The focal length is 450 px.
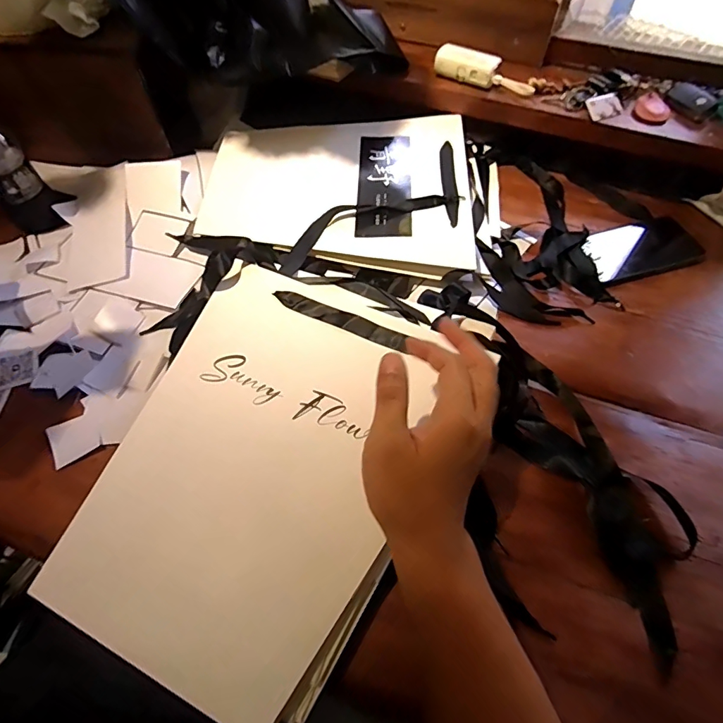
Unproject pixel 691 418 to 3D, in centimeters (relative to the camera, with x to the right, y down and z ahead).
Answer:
(33.9, 5.8, 46.2)

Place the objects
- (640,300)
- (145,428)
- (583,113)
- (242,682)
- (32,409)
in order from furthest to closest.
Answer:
(583,113), (640,300), (32,409), (145,428), (242,682)

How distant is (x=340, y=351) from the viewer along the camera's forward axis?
0.43 metres

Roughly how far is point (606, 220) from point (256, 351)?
0.51m

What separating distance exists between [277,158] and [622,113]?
47.3 cm

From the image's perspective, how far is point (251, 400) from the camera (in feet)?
1.35

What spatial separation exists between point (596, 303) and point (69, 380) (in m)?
0.60

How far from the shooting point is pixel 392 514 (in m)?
0.29

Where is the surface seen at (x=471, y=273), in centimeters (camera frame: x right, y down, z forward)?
(12.8, -10.2, 52.3)

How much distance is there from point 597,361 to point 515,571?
0.828 ft

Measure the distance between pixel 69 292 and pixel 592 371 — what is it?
610 millimetres

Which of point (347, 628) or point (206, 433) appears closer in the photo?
point (347, 628)

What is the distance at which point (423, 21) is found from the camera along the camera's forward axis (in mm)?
685

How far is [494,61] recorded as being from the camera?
0.61 metres

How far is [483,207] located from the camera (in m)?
0.60

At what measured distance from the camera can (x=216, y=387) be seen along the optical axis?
0.42 metres

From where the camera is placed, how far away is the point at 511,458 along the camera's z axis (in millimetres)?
433

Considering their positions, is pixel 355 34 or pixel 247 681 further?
pixel 355 34

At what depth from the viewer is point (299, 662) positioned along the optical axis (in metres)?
0.31

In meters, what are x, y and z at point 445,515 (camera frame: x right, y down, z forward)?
(0.054, 0.100, 0.293)

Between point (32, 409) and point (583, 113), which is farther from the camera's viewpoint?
point (583, 113)

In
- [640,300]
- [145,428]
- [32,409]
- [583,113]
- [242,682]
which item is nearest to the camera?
[242,682]

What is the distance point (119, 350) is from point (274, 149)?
1.130 feet
